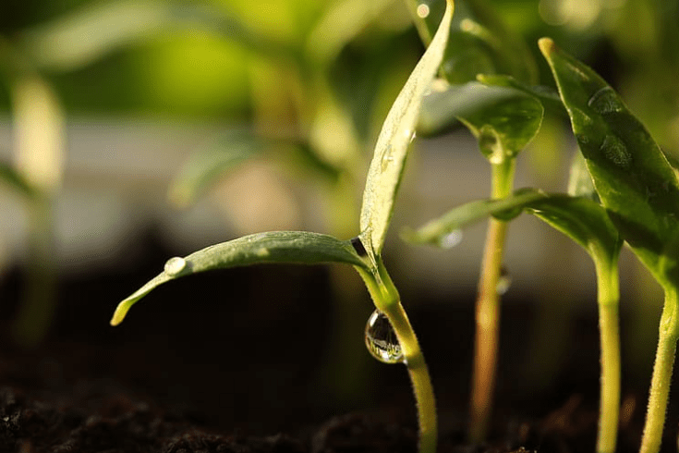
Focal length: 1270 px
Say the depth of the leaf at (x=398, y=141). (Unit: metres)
0.085
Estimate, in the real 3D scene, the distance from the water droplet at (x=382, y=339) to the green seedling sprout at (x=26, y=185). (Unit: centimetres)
6.6
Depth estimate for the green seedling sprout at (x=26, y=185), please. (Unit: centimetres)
15.2
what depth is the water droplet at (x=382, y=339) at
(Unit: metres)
0.100
